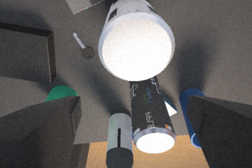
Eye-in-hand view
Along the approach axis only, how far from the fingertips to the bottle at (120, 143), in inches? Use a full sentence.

Along where the gripper points, the separation between its tips and the bottle at (120, 143) is 5.2 in.

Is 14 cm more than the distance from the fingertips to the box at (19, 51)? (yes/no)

No

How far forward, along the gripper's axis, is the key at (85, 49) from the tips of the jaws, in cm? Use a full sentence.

The forward offset of the key at (85, 49) from the gripper's fingertips along the gripper's axis is 17.5 cm.

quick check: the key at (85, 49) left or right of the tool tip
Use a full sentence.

The lateral correction needed for the key at (85, 49) is to the left.

